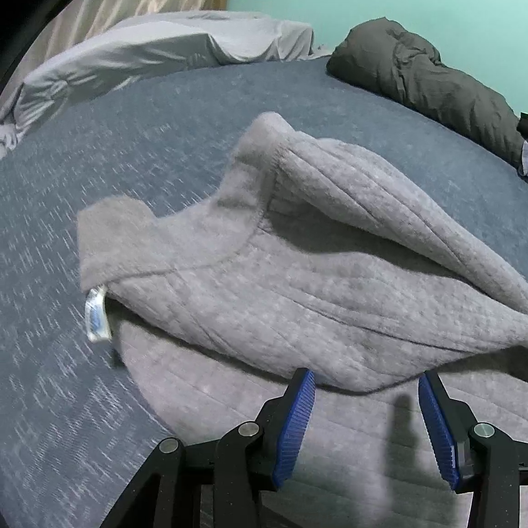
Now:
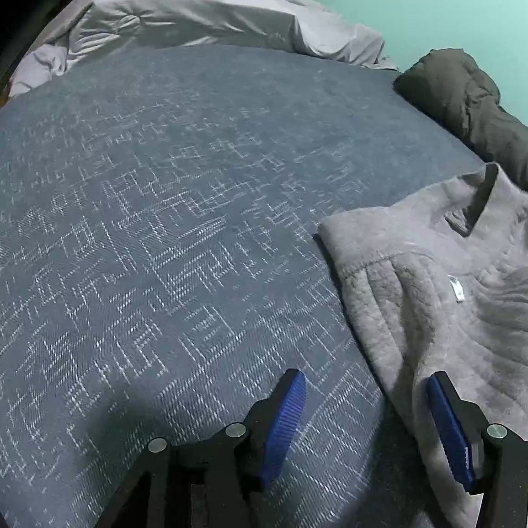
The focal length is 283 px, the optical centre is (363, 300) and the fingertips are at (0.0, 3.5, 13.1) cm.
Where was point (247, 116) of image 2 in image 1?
[148, 136]
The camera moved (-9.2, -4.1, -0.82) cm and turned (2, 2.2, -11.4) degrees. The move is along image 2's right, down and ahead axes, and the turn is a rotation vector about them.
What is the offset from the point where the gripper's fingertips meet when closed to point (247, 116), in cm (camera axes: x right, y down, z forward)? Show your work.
In image 1: (148, 136)
Lens distortion: too large to triangulate
Depth: about 20.5 cm
Right of the camera: about -10.9 cm
Down from the camera: about -17.2 cm
Offset = (right, down, depth) - fingertips = (-10.9, -17.2, 20.5) - (0.0, 3.5, 13.1) = (-10.9, -20.7, 7.4) cm
Would closing now pinch that exact spot? no
